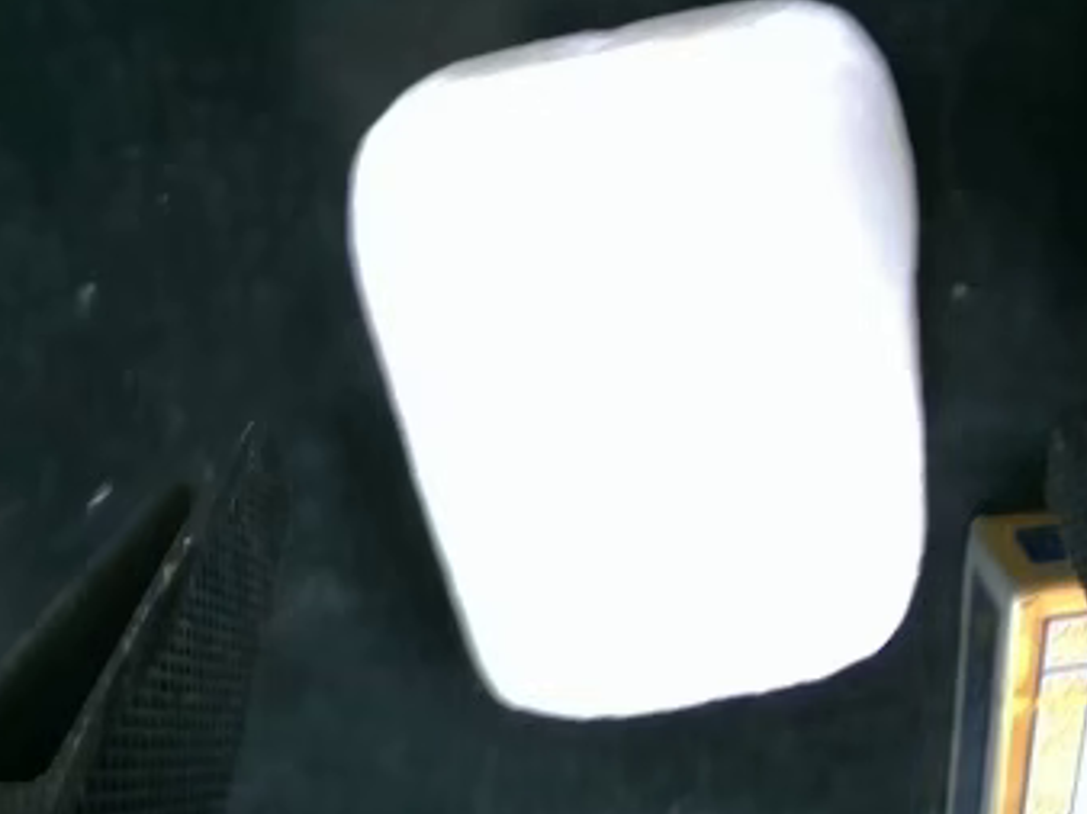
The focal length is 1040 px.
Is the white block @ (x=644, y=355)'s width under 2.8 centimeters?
no
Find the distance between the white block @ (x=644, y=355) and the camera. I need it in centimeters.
11.3 centimeters
